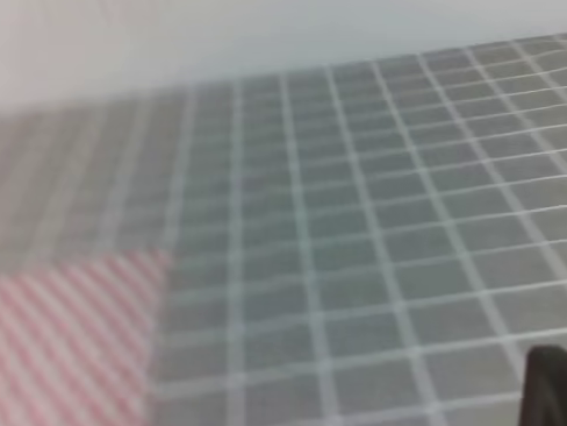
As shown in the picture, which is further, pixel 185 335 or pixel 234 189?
pixel 234 189

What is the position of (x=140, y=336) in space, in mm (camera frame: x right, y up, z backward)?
(-75, -64, -367)

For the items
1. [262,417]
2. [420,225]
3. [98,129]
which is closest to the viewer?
[262,417]

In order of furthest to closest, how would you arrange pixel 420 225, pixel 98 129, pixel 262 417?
pixel 98 129 > pixel 420 225 > pixel 262 417

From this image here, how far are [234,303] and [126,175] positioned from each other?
0.19 meters

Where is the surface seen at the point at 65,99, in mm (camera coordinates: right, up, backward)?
(-196, 102, -650)

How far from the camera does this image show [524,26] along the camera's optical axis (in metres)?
0.62

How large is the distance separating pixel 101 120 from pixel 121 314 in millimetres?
285

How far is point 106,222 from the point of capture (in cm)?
47.3

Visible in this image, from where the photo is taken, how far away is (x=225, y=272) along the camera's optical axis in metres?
0.41

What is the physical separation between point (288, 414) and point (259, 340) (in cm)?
5.4

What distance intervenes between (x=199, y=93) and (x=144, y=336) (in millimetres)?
335

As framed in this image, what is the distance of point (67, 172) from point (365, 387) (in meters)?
0.33

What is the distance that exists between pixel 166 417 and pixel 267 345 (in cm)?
6.2

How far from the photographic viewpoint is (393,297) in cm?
36.7

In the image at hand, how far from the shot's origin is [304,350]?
341 mm

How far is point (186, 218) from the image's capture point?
18.33 inches

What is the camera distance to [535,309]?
34.4 cm

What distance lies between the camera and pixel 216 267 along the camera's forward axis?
16.31 inches

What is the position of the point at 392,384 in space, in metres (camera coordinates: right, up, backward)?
(0.049, -0.077, -0.314)

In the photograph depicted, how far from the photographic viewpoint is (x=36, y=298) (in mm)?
408

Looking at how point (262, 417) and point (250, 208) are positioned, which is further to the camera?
point (250, 208)

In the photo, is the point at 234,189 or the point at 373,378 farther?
the point at 234,189
